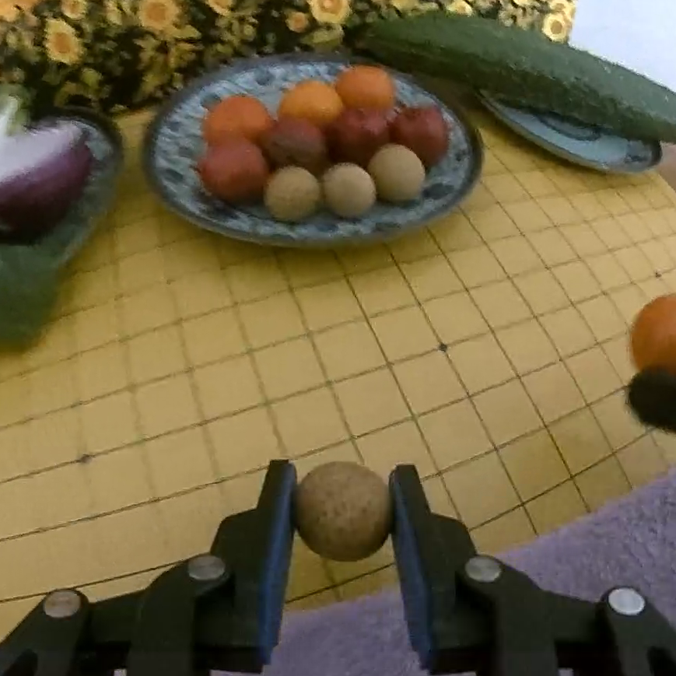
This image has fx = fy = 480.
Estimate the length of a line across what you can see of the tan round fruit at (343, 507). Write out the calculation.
True span ≈ 2.4 cm
Opposite edges: (343, 461), (343, 562)
Span in the image = 562 - 461 = 101 px
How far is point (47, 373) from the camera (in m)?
0.168
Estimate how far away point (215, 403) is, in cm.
16.7
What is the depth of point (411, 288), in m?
0.197
